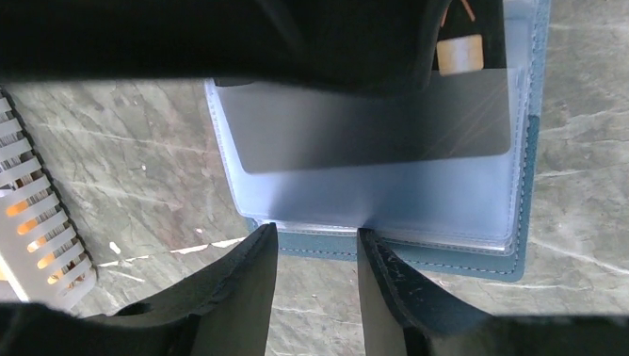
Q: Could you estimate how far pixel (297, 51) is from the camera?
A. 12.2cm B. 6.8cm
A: B
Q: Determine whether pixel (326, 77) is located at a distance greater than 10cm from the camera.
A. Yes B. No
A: B
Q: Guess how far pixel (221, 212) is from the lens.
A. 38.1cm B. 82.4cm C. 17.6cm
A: C
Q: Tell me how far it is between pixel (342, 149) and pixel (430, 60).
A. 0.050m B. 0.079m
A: A
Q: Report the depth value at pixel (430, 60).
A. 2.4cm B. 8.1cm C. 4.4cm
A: B
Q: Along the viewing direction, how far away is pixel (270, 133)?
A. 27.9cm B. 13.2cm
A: B
